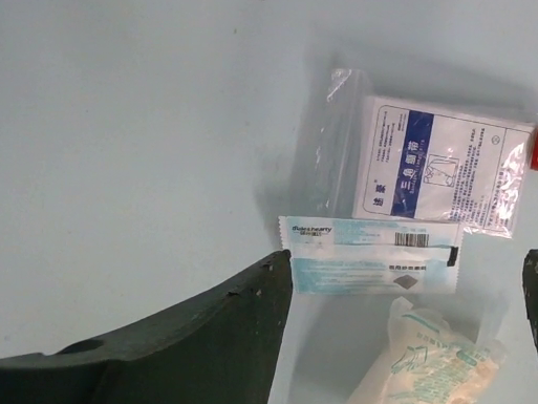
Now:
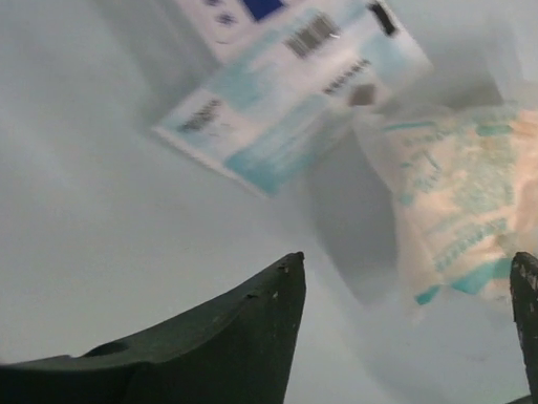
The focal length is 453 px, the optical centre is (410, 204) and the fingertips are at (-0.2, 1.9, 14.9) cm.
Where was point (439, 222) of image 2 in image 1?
[399, 393]
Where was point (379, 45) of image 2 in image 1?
[438, 265]
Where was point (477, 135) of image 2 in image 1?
[455, 355]
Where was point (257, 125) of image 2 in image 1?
[336, 255]
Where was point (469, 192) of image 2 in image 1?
[425, 384]
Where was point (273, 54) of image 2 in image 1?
[384, 232]
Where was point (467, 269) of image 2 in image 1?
out of view
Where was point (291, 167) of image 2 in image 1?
[327, 287]
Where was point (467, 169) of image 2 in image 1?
[435, 370]
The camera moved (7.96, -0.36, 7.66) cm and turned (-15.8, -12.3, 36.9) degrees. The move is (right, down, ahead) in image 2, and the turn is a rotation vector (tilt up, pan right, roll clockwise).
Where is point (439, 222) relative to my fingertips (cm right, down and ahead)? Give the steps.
In image 1: (399, 393)
Lens distortion: small
With the camera's turn undone = (399, 393) rotated by (15.8, 12.3, -36.9) degrees = (564, 211)
Disparity in x = 564 - 439 = 125 px
Pixels from centre = 564 - 410 = 154 px
Depth = (focal length × move right - pixels from centre × move ahead) / disparity = (453 × 7.96 - 154 × 7.66) / 125 = (3605.88 - 1179.64) / 125 = 2426.24 / 125 = 19.4 cm
Right of the camera = (x - centre x) × depth / focal length = (439 - 410) × 19.4 / 453 = 1.2 cm
Down from the camera = (y - centre y) × depth / focal length = (222 - 204) × 19.4 / 453 = 0.8 cm
Offset = (right, down, depth) - fingertips = (1.2, 0.8, 19.4) - (-0.2, 1.9, 14.9) = (1.4, -1.1, 4.5) cm
Between the fingers? no
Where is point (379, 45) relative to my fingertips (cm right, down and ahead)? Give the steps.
In image 1: (438, 265)
Lens distortion: small
With the camera's turn undone = (438, 265) rotated by (15.8, 12.3, -36.9) degrees = (526, 85)
Disparity in x = 526 - 379 = 147 px
Pixels from centre = 526 - 410 = 116 px
Depth = (focal length × move right - pixels from centre × move ahead) / disparity = (453 × 7.96 - 116 × 7.66) / 147 = (3605.88 - 888.56) / 147 = 2717.32 / 147 = 18.5 cm
Right of the camera = (x - centre x) × depth / focal length = (379 - 410) × 18.5 / 453 = -1.3 cm
Down from the camera = (y - centre y) × depth / focal length = (45 - 204) × 18.5 / 453 = -6.5 cm
Offset = (right, down, depth) - fingertips = (-1.3, -6.5, 18.5) - (-0.2, 1.9, 14.9) = (-1.1, -8.4, 3.6) cm
Between the fingers? no
